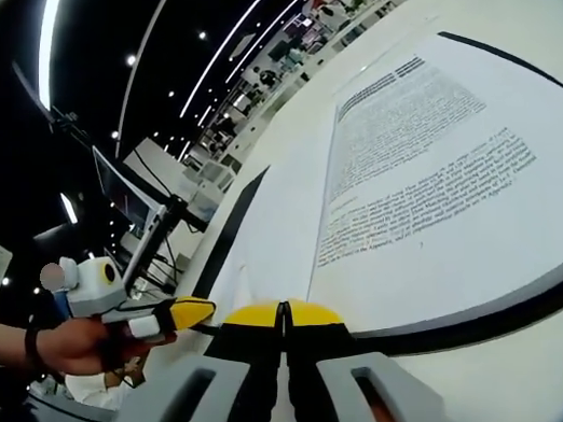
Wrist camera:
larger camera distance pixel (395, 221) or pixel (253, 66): pixel (253, 66)
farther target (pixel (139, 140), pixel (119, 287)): pixel (139, 140)
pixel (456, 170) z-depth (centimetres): 8
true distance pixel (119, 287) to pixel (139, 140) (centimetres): 537
